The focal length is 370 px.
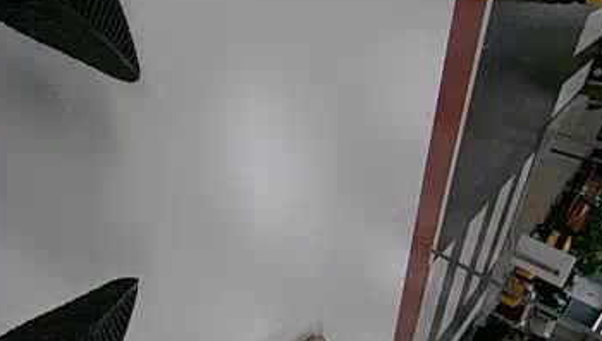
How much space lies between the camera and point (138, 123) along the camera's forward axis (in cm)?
21.4

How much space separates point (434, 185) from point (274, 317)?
2781 mm

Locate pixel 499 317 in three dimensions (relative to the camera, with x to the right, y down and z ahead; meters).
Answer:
(4.081, 3.027, 7.659)

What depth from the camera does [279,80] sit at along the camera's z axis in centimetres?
28.4

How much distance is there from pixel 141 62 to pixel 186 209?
104 millimetres

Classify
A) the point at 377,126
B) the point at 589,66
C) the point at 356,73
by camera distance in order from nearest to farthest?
the point at 356,73, the point at 377,126, the point at 589,66

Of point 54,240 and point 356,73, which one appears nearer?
point 54,240

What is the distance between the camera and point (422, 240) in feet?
10.647

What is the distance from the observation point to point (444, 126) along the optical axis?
2.710 metres

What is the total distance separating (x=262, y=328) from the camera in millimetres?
387

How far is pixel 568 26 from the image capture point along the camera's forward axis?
4369 millimetres

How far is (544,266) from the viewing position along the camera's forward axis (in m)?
6.472

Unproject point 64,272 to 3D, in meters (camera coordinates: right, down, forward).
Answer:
(-0.138, 0.060, 0.210)

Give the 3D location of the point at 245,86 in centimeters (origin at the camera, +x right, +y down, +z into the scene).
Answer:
(-3.9, -5.9, 26.2)

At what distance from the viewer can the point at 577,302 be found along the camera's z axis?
9.722m

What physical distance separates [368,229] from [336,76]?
9.22 inches

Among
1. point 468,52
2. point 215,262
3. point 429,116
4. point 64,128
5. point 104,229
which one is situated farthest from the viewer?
point 468,52

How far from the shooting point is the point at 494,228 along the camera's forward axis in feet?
16.953

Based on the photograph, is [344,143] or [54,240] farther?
[344,143]

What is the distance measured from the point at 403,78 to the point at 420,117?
0.288ft

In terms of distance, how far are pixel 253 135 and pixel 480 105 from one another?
3.217m

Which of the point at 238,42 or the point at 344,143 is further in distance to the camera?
the point at 344,143

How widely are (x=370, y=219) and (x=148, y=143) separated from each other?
0.331 m
